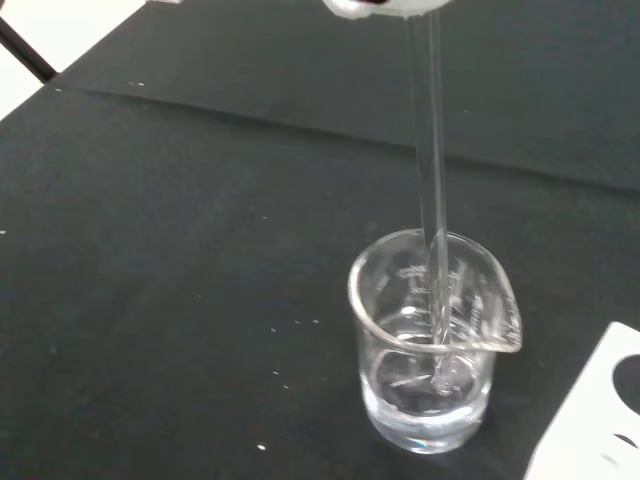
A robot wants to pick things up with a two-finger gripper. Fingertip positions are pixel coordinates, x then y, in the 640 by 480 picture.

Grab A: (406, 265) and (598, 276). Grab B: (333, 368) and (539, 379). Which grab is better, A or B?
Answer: B

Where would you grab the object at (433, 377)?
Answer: [[332, 316], [531, 331]]

